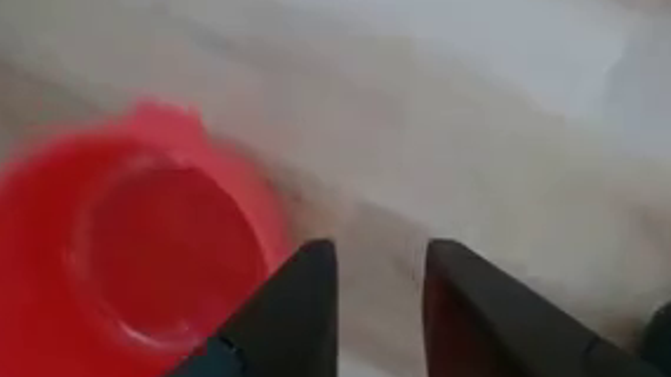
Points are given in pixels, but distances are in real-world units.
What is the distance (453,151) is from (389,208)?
24mm

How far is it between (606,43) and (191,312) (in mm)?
134

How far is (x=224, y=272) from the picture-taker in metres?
0.21

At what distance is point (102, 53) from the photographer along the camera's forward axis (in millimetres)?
214

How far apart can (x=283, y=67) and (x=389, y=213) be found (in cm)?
5.0

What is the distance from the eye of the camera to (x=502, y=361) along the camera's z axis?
73mm

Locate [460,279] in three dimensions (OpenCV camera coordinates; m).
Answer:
(0.015, 0.011, 0.091)

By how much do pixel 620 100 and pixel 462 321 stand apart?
0.14 m

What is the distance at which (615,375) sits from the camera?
69mm

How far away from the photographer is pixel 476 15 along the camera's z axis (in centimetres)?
20.4

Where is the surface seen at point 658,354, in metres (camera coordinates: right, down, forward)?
(0.080, 0.041, 0.194)

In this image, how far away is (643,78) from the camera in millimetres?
205

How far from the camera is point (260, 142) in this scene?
214 millimetres

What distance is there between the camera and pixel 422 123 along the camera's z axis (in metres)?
0.21

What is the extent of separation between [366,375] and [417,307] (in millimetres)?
25

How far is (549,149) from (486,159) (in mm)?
17

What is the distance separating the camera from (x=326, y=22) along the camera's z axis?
0.21 meters

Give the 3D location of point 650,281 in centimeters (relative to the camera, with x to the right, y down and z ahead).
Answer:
(8.7, 2.5, 21.4)
